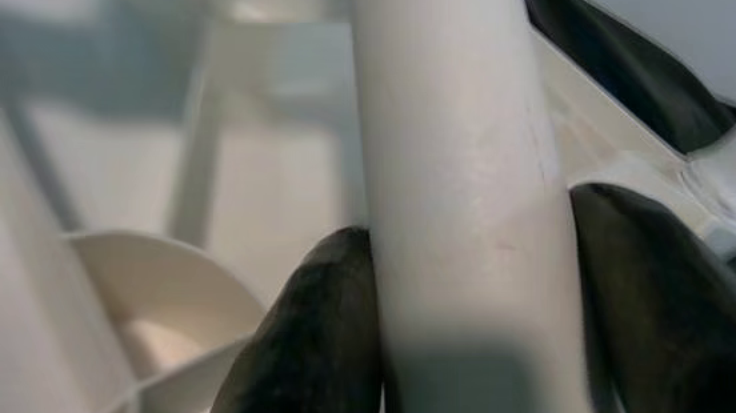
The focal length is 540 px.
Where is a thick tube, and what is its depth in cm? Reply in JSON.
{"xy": [472, 232], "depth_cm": 7.9}
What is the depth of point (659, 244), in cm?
6.9
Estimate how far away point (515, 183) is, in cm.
8.2
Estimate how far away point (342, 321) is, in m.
0.069
